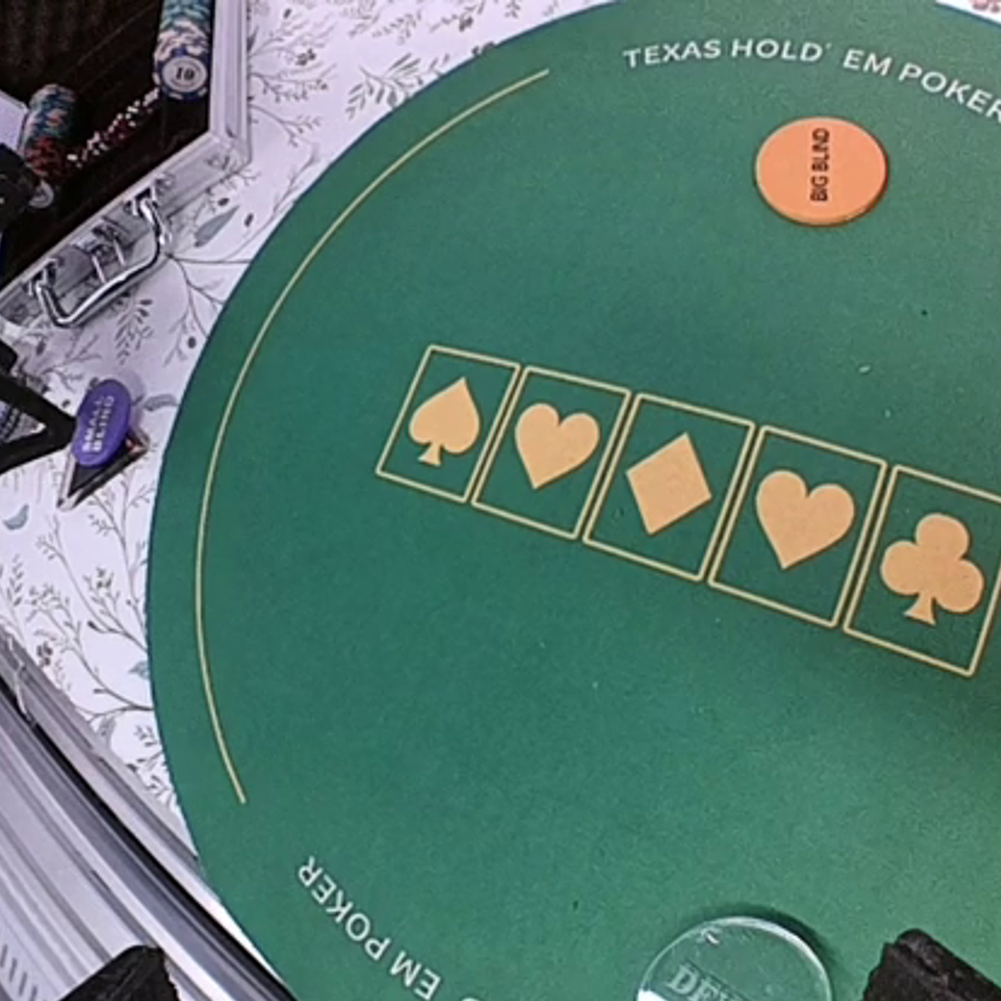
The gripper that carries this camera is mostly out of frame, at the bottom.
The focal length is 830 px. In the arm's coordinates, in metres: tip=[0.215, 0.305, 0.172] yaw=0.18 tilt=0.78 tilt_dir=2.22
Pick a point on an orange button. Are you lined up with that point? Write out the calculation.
Orange button: at (818, 168)
Where the gripper would land if lowered straight down: (736, 855)
Error right in the picture ~ 0.055 m
Error up in the picture ~ 0.232 m
Picture right, in the arm's axes = (cos(yaw), sin(yaw)) = (cos(0.18), sin(0.18)) = (0.984, 0.179)
Picture up, in the arm's axes = (-sin(yaw), cos(yaw)) = (-0.179, 0.984)
Move = error right * picture right + error up * picture up = 0.055 * (0.984, 0.179) + 0.232 * (-0.179, 0.984) = (0.013, 0.238) m
New position = tip + move = (0.215, 0.305) + (0.013, 0.238) = (0.228, 0.543) m
Distance to move = sqrt(0.013**2 + 0.238**2) = 0.238 m
Lined up (within 0.02 m)? 0.238 >= 0.02, so no
